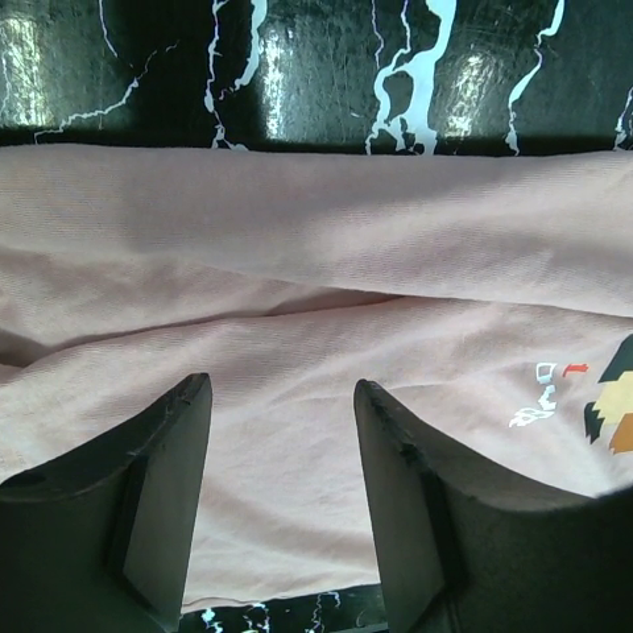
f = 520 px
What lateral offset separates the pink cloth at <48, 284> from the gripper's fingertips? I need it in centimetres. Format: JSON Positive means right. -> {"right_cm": -7.2}
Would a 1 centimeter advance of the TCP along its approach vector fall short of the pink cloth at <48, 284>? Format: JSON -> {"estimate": true}
